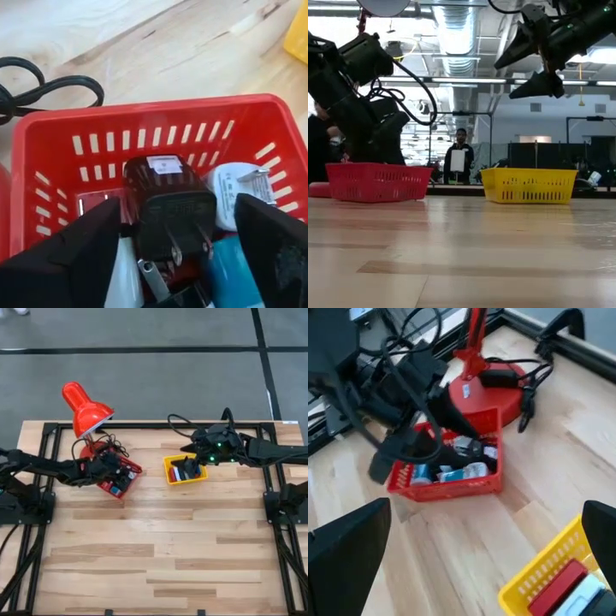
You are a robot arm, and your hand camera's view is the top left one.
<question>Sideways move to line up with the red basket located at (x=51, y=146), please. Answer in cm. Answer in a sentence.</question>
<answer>The lateral shift required before the jaws line up with the red basket located at (x=51, y=146) is 5.2 cm to the left.</answer>
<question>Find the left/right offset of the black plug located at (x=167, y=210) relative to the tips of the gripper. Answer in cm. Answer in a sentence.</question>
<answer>The lateral offset of the black plug located at (x=167, y=210) from the gripper fingertips is 0.6 cm to the left.</answer>
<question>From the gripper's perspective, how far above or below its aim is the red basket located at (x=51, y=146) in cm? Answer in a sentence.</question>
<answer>For the arm to point straight at the red basket located at (x=51, y=146), its up/down shift in the gripper's own frame is 2.1 cm up.</answer>
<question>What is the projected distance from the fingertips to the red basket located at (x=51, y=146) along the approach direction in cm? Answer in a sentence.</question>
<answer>In the gripper's forward direction, the gap from the tips to the red basket located at (x=51, y=146) measures 1.0 cm.</answer>
